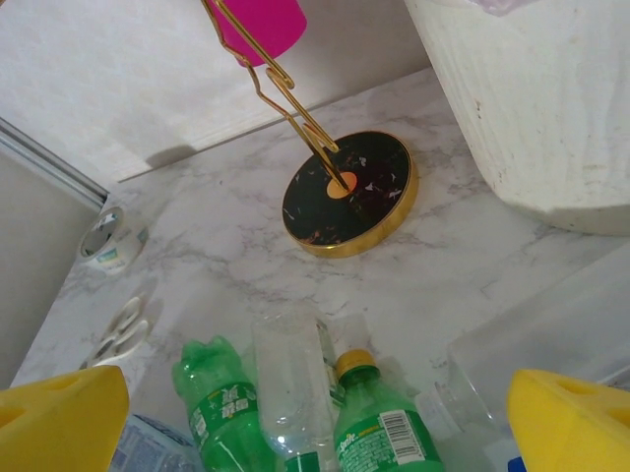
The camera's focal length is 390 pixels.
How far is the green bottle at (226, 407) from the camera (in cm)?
31.2
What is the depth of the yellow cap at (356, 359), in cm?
29.5
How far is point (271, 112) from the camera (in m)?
0.584
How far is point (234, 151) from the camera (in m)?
0.609
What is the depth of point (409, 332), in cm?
31.3
